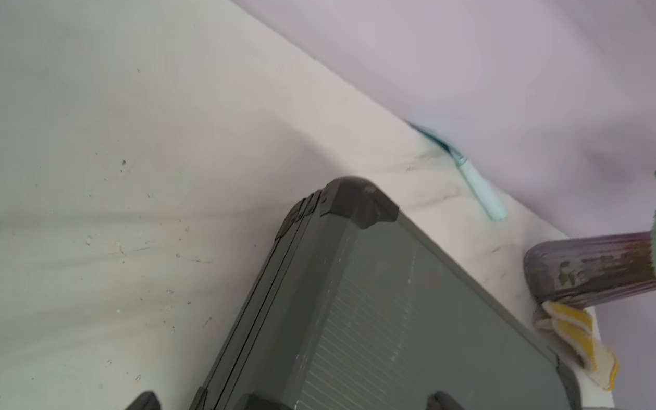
Query: Say how far the surface at column 58, row 393 is from the surface at column 244, row 359. Use centimeters.
Result: Roughly 11 cm.
Query: Depth-wise, how much farther is the surface at column 634, row 246 than the surface at column 58, row 393 in centimeters?
Result: Roughly 30 cm.
Query: which of the surface at column 533, row 362 and the surface at column 244, row 359 does the camera see from farther away
Result: The surface at column 533, row 362.
Query: Guess how far the surface at column 294, row 231 is from the lens. Use centimeters.
Result: Roughly 28 cm.
Query: For this image, determine the depth of the surface at column 225, row 59. Use centimeters.
Result: Roughly 36 cm.
